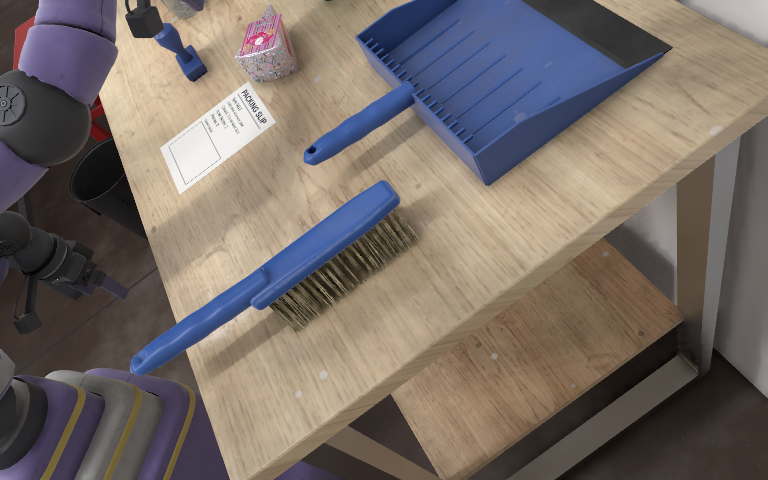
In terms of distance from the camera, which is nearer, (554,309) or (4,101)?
(4,101)

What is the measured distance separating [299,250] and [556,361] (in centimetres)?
63.4

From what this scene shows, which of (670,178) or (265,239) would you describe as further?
(265,239)

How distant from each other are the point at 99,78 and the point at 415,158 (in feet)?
0.99

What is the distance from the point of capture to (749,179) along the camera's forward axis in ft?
2.26

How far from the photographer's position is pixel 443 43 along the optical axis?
684mm

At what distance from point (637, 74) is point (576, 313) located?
56.6 cm

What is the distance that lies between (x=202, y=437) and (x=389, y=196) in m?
0.66

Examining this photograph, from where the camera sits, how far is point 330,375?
21.04 inches

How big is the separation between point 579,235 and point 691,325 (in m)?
0.59

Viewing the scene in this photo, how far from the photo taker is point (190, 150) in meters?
0.78

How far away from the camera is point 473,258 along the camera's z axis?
53.6 centimetres

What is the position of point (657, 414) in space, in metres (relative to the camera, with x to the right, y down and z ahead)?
(0.519, 0.331, 1.146)

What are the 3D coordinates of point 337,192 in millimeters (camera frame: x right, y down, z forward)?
(-49, -50, 640)

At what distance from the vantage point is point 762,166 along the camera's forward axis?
65.1cm

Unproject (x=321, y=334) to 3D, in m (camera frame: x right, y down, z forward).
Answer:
(-0.058, 0.087, 0.559)

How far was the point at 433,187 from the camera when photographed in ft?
1.95

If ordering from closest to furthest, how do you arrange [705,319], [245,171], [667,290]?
[245,171] → [705,319] → [667,290]

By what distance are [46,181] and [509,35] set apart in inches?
89.99

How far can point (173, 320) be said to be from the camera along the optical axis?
1.76m

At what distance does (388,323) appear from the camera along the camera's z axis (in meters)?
0.54

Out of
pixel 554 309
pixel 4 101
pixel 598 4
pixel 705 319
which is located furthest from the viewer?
pixel 554 309

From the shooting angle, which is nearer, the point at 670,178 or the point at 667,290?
the point at 670,178
